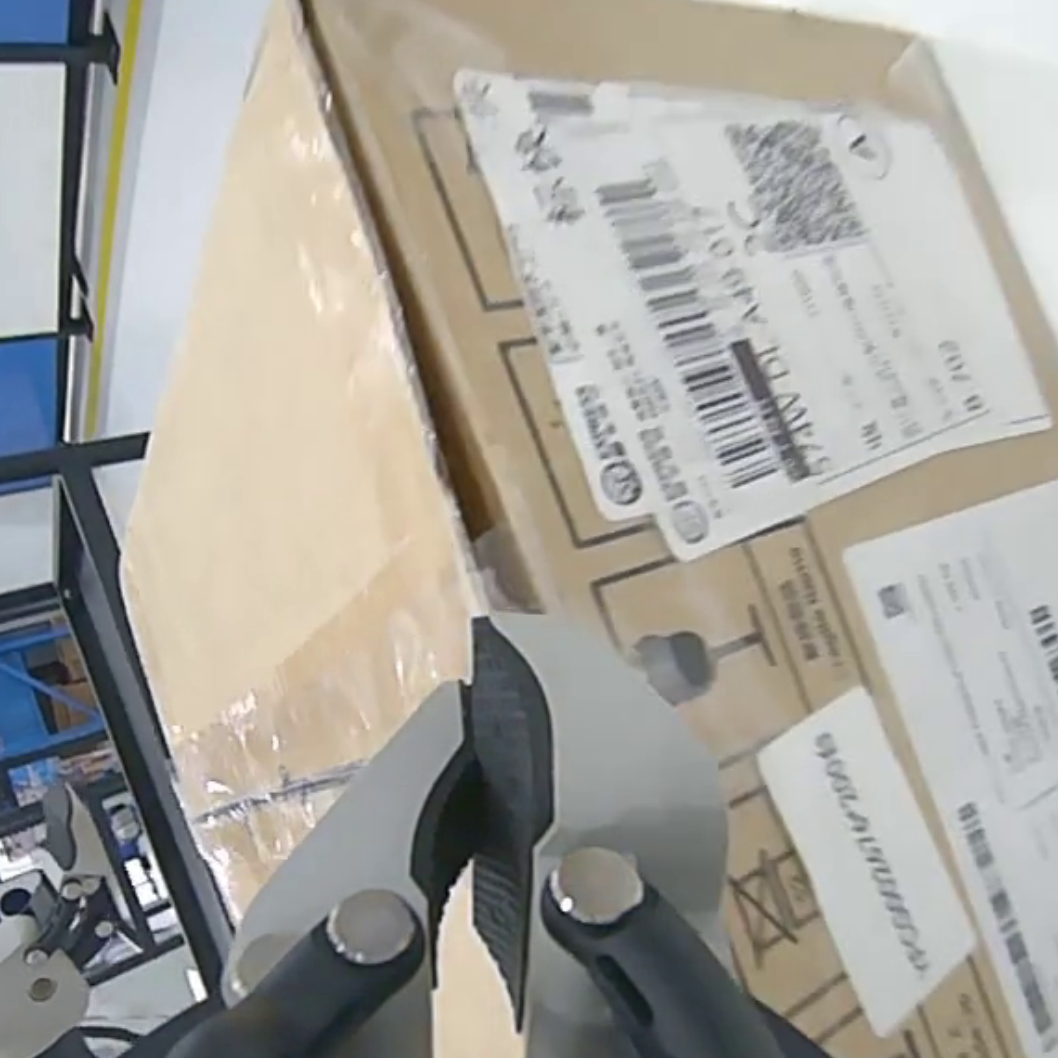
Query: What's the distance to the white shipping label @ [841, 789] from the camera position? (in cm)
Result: about 15.1 centimetres
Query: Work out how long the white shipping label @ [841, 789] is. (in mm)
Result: about 51 millimetres
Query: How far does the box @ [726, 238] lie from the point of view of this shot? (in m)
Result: about 0.160 metres
